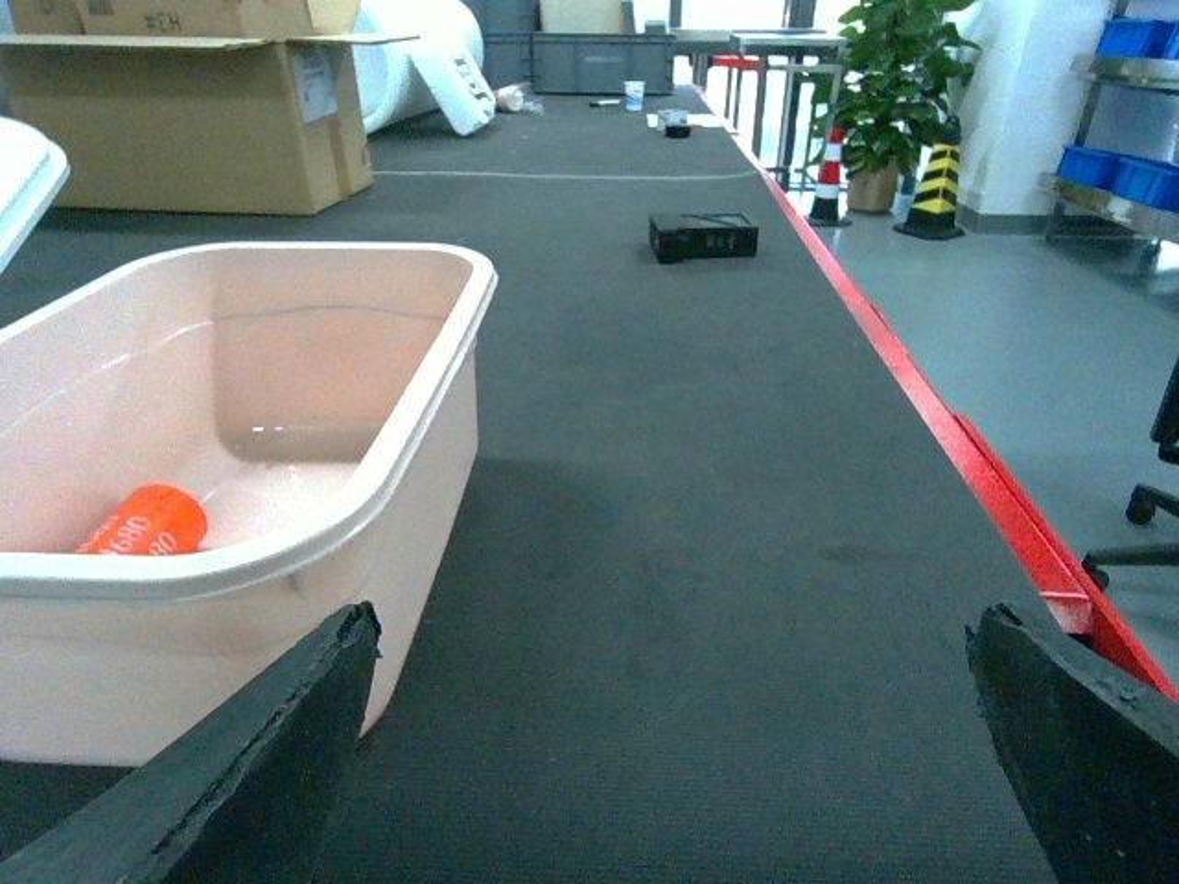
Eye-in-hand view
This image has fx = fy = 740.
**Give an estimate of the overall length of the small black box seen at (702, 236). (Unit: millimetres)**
148 millimetres.

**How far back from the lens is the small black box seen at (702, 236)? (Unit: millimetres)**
974 millimetres.

